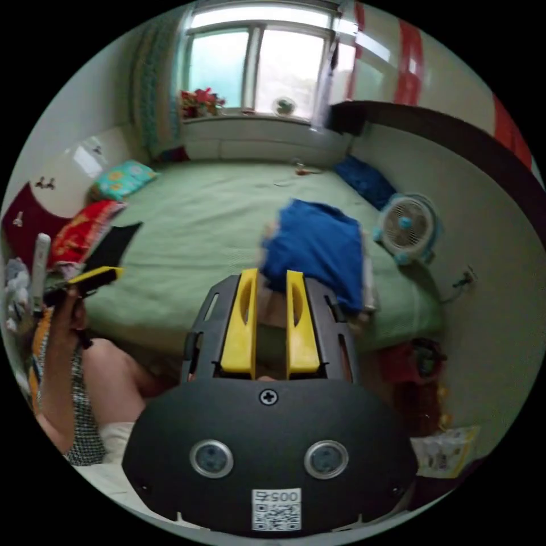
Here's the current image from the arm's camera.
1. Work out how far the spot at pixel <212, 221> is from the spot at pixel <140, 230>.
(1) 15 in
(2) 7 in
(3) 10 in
1
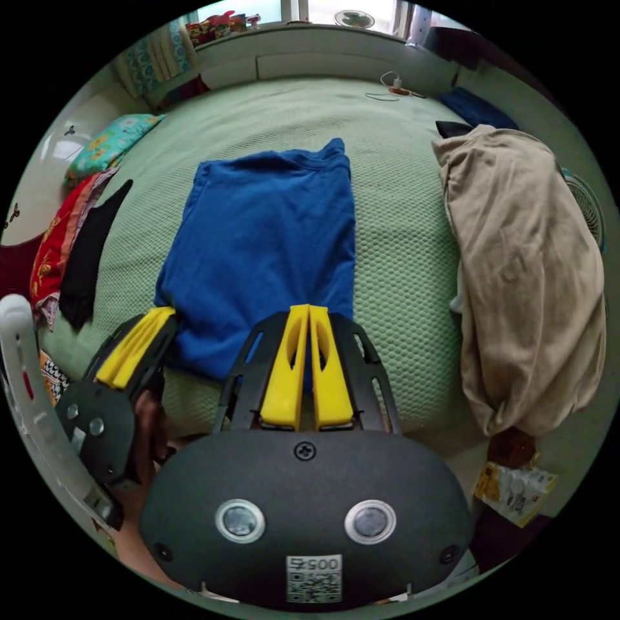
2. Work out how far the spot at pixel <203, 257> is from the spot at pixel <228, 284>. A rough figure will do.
2 in.
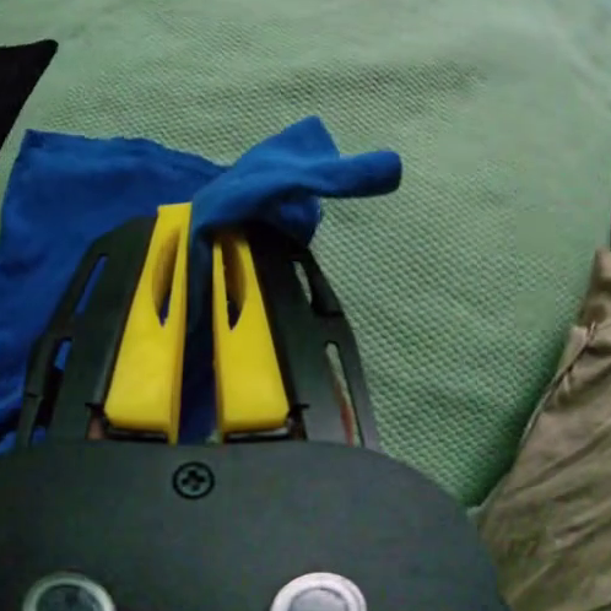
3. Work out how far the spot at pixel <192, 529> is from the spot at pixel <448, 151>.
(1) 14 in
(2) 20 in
1
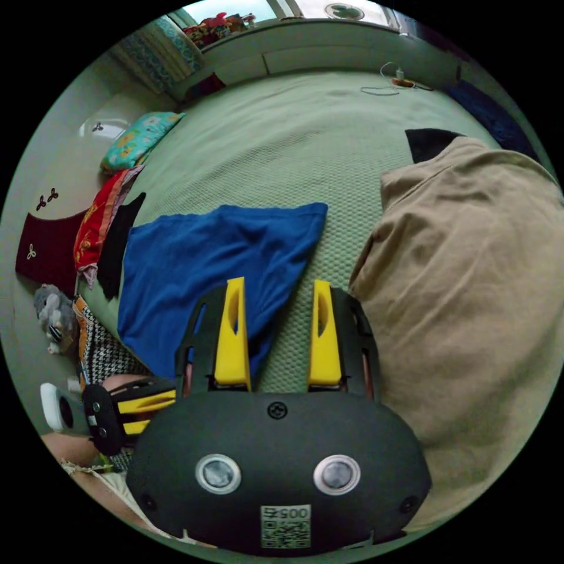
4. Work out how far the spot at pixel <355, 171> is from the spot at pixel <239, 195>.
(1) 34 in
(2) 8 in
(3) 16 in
2
